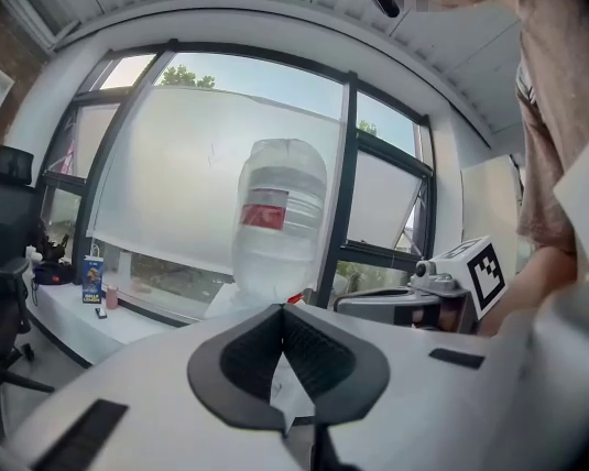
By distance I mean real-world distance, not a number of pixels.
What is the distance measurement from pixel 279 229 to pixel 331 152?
928 millimetres

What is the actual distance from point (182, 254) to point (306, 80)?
5.280 feet

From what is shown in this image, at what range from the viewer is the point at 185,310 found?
876mm

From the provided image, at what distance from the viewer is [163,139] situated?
82.0cm

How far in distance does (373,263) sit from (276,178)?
37.89 inches

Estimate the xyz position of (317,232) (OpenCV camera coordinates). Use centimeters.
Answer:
(6.5, -0.8, 46.9)

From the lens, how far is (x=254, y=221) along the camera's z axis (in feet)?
1.31

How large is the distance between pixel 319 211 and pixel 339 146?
0.85 m

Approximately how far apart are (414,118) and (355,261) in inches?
64.40

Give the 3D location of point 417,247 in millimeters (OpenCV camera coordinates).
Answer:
(1065, 111, 1281)

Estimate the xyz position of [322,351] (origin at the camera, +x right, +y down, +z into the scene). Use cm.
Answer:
(1.3, 5.3, 6.8)

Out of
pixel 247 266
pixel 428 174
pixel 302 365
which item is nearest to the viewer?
pixel 302 365

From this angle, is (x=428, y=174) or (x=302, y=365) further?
(x=428, y=174)

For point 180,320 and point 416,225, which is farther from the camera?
point 416,225

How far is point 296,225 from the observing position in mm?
410

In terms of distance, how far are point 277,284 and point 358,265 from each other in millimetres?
956

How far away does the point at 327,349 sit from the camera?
65mm

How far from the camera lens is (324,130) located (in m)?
1.06

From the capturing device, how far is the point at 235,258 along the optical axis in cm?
43.2

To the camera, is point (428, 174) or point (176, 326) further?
point (428, 174)

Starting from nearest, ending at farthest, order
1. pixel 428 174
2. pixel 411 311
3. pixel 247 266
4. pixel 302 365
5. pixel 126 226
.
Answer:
pixel 302 365
pixel 411 311
pixel 247 266
pixel 126 226
pixel 428 174

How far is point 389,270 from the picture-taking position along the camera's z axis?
4.175 feet

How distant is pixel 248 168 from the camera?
0.42 metres
